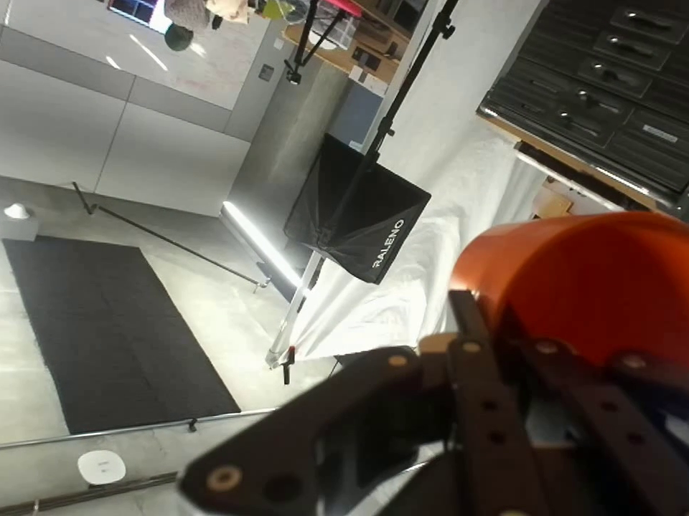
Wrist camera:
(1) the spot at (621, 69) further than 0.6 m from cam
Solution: yes
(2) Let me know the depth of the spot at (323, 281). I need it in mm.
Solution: 2311 mm
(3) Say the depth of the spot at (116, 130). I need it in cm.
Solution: 427.7 cm
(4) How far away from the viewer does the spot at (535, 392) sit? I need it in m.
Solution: 0.119 m
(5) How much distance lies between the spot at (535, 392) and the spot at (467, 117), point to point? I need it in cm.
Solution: 187.7 cm
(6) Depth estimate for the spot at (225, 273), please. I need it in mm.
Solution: 4259 mm
